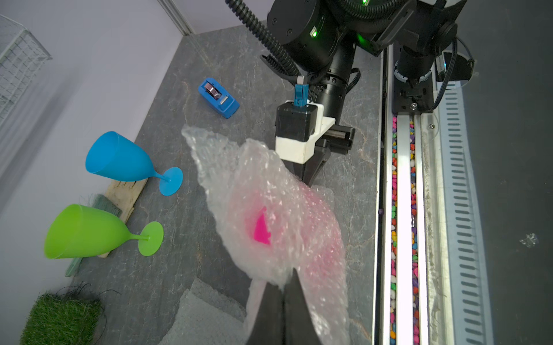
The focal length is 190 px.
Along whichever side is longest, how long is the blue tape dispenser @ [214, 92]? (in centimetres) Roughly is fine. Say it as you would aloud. Eleven centimetres.
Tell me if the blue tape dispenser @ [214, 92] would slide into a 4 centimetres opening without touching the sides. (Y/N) N.
